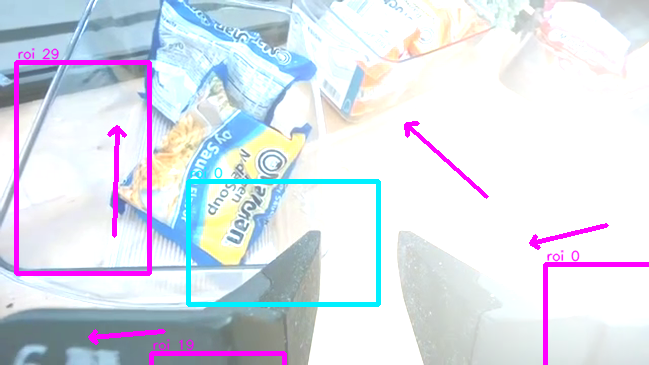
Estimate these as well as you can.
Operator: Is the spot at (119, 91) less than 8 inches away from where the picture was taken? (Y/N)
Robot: N
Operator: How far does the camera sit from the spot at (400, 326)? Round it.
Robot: 11 inches
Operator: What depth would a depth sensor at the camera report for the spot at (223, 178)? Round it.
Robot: 10 inches
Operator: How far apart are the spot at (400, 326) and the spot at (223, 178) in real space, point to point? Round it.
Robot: 7 inches
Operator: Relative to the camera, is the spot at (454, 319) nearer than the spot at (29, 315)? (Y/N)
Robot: N
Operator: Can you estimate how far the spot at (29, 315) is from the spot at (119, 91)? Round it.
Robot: 13 inches
